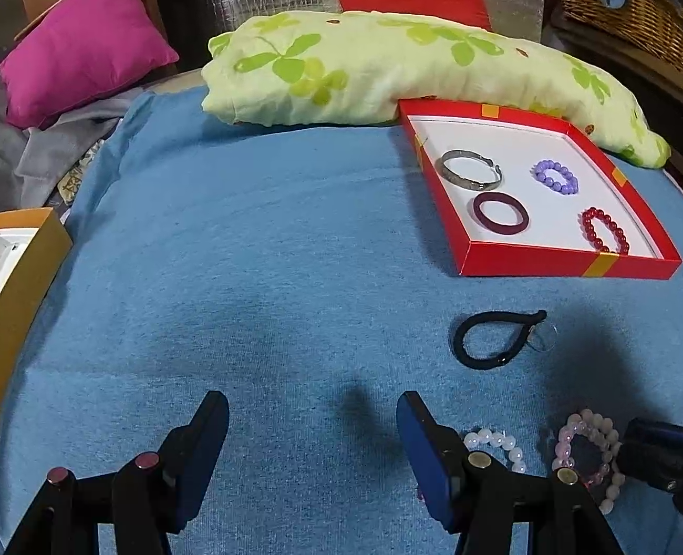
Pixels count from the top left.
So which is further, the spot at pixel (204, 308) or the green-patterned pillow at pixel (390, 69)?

the green-patterned pillow at pixel (390, 69)

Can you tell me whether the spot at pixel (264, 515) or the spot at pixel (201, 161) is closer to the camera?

the spot at pixel (264, 515)

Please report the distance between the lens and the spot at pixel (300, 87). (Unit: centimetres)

31.4 centimetres

